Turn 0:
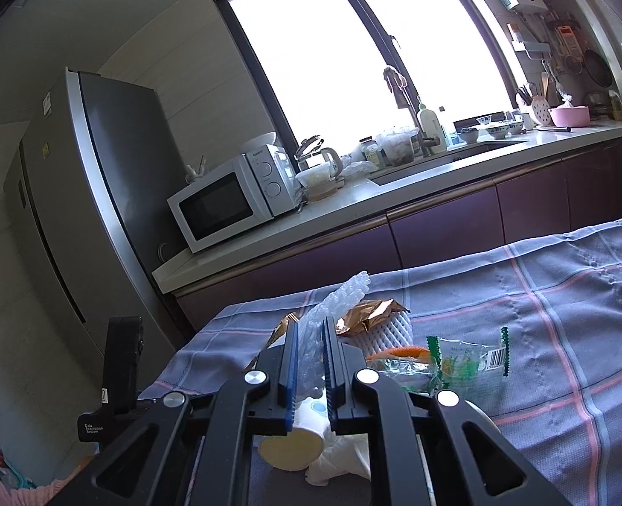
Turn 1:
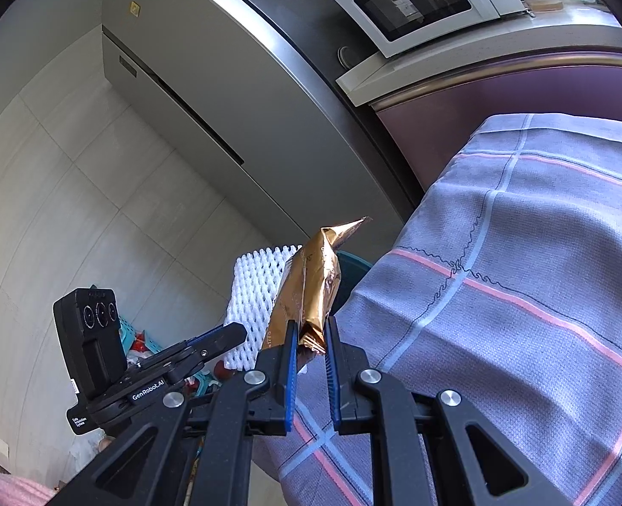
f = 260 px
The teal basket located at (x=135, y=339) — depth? Depth: 37.3 in.
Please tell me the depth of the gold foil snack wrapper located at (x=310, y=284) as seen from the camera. 4.5 in from the camera.
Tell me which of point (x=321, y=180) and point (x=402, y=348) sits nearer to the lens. Going with point (x=402, y=348).
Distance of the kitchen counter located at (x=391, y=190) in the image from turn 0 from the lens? 24.7 in or so.
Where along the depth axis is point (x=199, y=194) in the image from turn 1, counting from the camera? About 50.3 in.
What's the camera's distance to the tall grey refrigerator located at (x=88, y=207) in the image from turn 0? 24.3 in or so.
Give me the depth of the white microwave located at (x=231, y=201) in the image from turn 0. The depth is 34.7 in.
